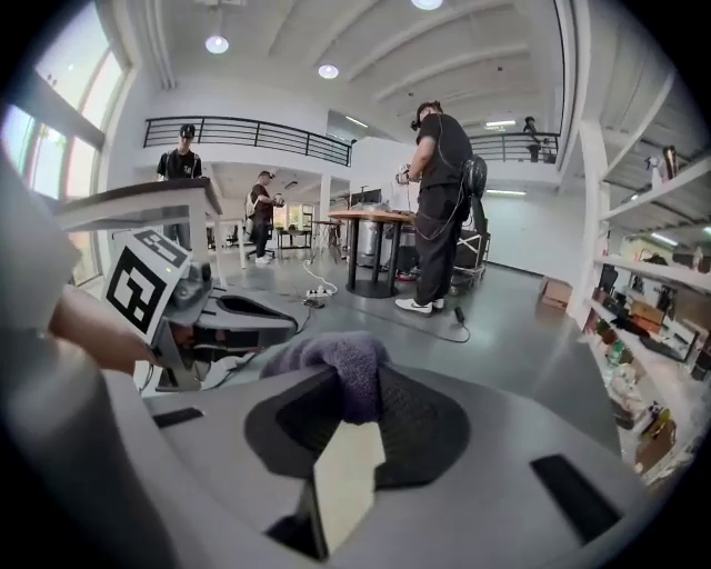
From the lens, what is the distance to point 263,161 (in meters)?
3.700

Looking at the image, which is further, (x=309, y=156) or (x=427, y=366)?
(x=309, y=156)

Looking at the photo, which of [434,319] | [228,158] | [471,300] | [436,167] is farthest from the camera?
[228,158]

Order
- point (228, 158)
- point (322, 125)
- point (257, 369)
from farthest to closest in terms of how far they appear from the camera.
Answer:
point (322, 125), point (228, 158), point (257, 369)

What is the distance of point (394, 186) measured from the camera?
3.783 meters

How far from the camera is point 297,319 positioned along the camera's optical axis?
3.554ft

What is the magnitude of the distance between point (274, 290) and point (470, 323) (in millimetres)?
1731

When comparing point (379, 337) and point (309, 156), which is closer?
point (379, 337)

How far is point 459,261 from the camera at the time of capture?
226.4cm

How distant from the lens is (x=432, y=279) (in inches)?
44.17

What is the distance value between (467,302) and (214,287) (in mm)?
1857

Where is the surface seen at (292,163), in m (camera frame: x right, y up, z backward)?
(-1.825, 3.346, -4.181)

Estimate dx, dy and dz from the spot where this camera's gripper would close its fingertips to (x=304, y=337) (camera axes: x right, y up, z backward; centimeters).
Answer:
(-27.9, -28.0, -79.6)

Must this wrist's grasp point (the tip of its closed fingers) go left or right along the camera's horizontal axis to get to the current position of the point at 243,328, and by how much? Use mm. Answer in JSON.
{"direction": "left", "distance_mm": 97}

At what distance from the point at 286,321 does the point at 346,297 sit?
1343 mm

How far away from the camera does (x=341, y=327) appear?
103.7cm

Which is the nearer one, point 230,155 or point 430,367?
point 430,367

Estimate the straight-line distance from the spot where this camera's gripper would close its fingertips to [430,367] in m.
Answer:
0.805

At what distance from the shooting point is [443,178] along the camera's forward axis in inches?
35.14

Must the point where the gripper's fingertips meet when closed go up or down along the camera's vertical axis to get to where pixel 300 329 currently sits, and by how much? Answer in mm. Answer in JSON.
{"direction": "down", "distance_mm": 258}

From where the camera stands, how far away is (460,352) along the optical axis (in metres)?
0.804

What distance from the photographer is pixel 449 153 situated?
2.744 ft

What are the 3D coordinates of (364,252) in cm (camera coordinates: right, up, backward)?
(15.9, 42.8, -275.5)

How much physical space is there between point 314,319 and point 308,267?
1.638m

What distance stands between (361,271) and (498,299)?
1.830 meters

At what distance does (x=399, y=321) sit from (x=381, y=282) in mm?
915

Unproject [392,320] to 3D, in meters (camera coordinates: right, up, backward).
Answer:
(0.263, -0.296, -1.147)
